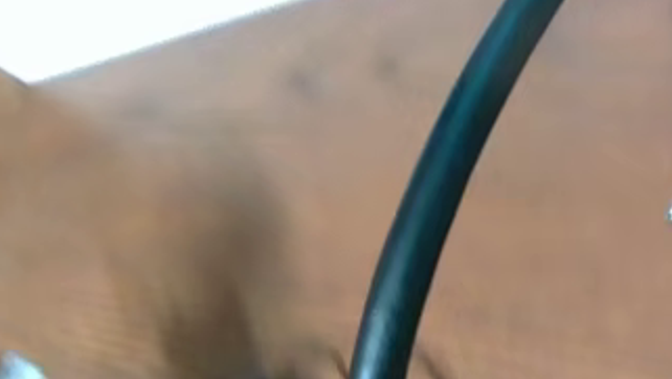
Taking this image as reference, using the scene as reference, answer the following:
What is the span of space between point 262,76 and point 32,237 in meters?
0.316

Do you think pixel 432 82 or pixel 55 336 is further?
pixel 55 336

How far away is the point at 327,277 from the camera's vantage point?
1.437 ft

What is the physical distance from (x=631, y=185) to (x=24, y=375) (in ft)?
1.132

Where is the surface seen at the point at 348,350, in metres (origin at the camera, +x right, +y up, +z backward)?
(0.008, -0.098, -0.405)

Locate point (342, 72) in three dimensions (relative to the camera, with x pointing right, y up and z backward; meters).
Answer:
(0.004, 0.085, -0.511)

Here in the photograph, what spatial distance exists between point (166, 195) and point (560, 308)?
35.9 cm

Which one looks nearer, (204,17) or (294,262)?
(294,262)

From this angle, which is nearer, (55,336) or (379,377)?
(379,377)

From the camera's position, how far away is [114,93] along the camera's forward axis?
71.0 cm

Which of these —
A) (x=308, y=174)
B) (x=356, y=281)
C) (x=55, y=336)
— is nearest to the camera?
(x=356, y=281)

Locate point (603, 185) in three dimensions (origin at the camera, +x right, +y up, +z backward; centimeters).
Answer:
(13.9, 0.2, -35.6)

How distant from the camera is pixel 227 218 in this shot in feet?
1.714

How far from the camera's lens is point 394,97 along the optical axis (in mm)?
470

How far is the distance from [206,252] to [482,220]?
8.94 inches

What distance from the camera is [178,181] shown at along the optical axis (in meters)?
0.581

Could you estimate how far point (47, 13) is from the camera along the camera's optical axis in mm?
741

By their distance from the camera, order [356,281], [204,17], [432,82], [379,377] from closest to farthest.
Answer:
[379,377]
[356,281]
[432,82]
[204,17]

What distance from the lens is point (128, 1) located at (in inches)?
26.96

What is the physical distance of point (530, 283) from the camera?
0.355 metres

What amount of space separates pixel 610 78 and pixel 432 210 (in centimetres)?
33.7

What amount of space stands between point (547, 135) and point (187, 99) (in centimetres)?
34.9

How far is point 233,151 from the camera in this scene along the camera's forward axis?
0.551 m
